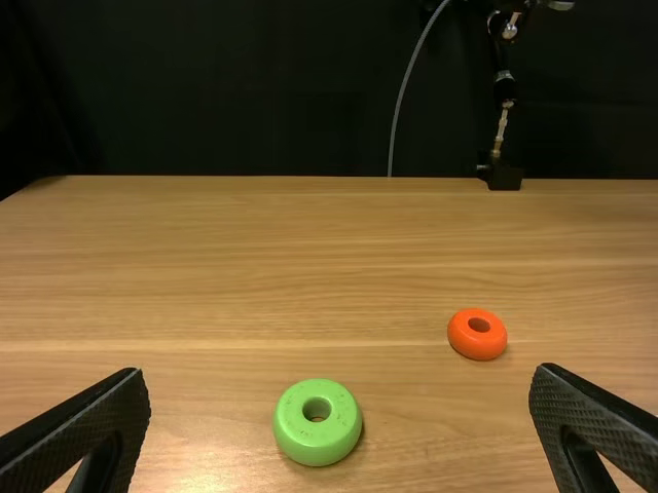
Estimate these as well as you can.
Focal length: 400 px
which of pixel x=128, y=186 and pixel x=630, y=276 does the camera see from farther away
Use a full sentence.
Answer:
In terms of distance to the camera, between pixel x=128, y=186 and pixel x=630, y=276 the larger belongs to pixel x=128, y=186.
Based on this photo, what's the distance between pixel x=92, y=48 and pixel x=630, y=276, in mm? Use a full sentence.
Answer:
The Euclidean distance from pixel x=92, y=48 to pixel x=630, y=276 measures 760 millimeters.
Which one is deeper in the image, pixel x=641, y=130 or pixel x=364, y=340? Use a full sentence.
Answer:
Looking at pixel x=364, y=340 and pixel x=641, y=130, the one further back is pixel x=641, y=130.
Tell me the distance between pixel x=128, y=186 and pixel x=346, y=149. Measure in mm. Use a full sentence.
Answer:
The straight-line distance between pixel x=128, y=186 and pixel x=346, y=149 is 348 millimeters.
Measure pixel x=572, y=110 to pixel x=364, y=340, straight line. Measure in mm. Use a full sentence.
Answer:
A straight line from pixel x=572, y=110 to pixel x=364, y=340 would be 610 millimeters long.
